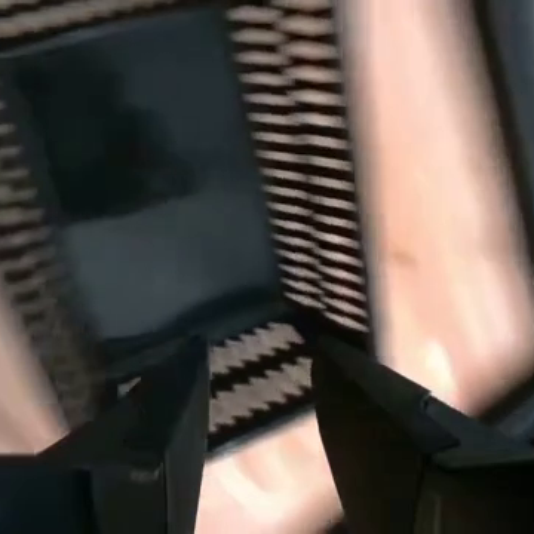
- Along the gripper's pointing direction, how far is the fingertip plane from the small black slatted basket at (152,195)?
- 8 centimetres.
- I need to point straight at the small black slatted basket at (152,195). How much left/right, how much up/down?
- Left by 4 centimetres / up by 2 centimetres.
